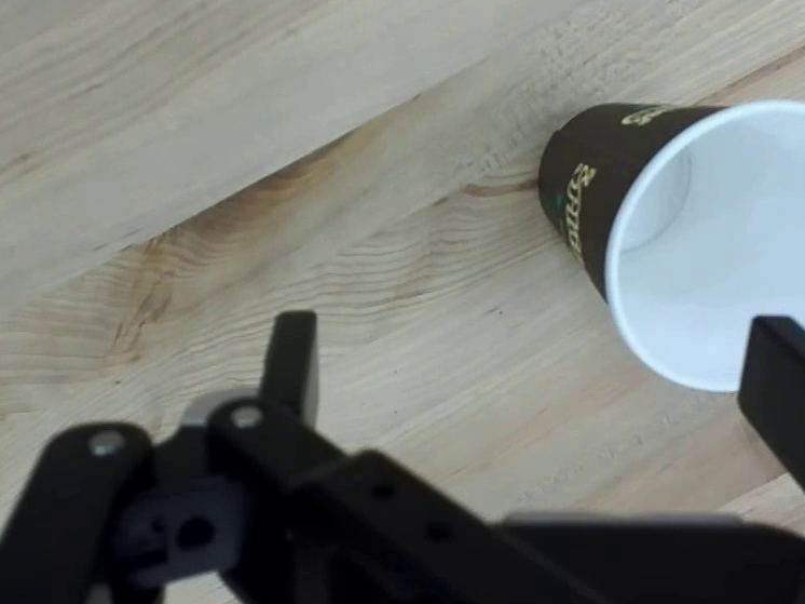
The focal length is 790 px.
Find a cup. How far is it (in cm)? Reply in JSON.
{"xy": [722, 212], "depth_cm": 31.2}
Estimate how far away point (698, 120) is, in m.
0.224
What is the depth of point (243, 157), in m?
0.311
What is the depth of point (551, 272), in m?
0.346
